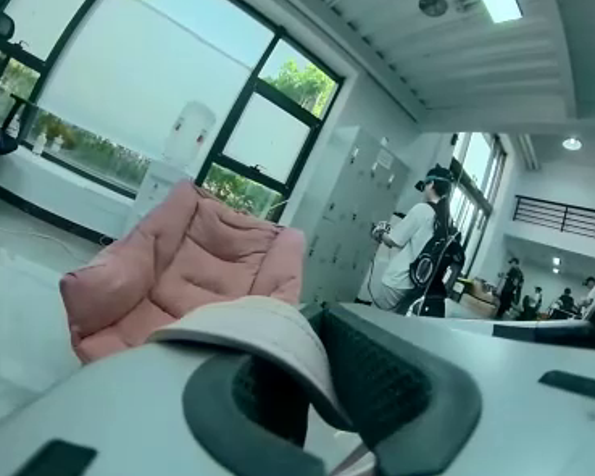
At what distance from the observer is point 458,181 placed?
14.099 feet

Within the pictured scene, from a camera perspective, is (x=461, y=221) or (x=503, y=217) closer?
(x=461, y=221)

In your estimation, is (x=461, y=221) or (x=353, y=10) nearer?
(x=353, y=10)

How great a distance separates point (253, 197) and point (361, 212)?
1.132 metres

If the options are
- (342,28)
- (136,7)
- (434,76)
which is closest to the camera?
(136,7)

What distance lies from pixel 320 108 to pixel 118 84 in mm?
2068

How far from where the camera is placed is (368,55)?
2.115 m

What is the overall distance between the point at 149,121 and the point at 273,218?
1578mm

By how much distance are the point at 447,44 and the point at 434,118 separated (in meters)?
1.211

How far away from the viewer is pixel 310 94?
241.3cm

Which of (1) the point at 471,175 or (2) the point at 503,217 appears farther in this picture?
(2) the point at 503,217

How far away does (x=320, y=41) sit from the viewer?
6.430ft

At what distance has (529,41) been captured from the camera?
1.041m

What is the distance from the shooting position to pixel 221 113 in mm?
2094

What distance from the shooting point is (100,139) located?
5.684ft

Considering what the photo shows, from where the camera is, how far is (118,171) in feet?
6.319

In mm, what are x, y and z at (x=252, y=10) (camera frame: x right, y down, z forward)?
(-512, -2210, 1767)

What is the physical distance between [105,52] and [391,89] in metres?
2.995

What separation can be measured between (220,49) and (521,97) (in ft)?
10.464

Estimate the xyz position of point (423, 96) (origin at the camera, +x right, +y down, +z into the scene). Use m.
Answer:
(1.631, -1.789, 2.553)

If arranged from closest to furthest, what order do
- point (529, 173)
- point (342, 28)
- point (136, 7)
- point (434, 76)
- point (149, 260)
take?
point (149, 260)
point (136, 7)
point (342, 28)
point (434, 76)
point (529, 173)

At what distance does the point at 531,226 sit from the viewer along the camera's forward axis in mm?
5075

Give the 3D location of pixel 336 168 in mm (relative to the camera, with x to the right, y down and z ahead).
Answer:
(345, -618, 2109)
